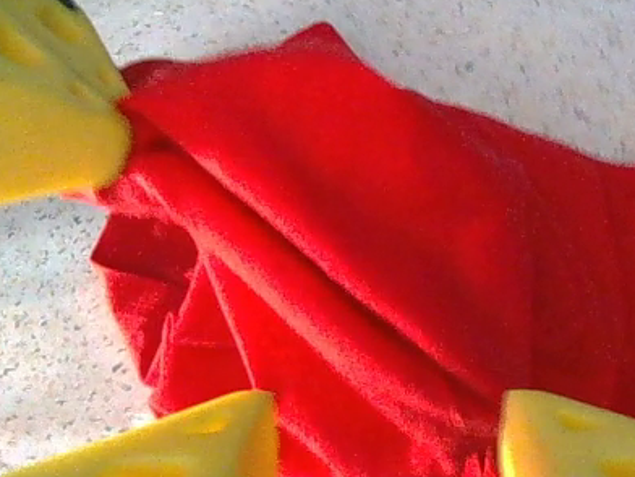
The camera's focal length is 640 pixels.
Depth estimate for the spot at x=174, y=28, please.
Answer:
It's roughly 384 millimeters from the lens.
Compare the spot at x=259, y=73 with the spot at x=532, y=52: which one is closer to the camera?
Answer:
the spot at x=259, y=73
Find the distance between the spot at x=360, y=119 and the camera.
Answer:
130 millimeters or so.
What's the straight distance from the spot at x=259, y=73 over to the spot at x=386, y=231?
Answer:
Looks like 43 millimeters.
So how far away from us is the spot at x=63, y=252 in this picture?
Answer:
Looks like 344 millimeters.
i need the depth for the spot at x=386, y=231
Answer:
124 millimeters from the camera.
